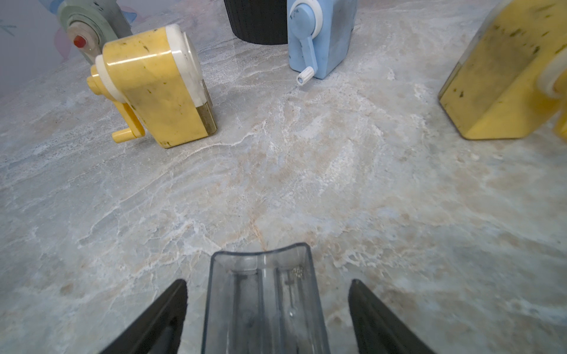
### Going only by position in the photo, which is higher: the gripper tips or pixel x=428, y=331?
the gripper tips

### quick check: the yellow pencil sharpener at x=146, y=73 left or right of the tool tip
left

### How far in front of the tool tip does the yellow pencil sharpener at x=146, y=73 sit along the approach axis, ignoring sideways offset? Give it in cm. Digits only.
10

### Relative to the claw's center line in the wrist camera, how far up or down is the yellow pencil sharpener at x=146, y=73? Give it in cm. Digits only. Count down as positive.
-9

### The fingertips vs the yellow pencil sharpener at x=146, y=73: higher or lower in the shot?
lower

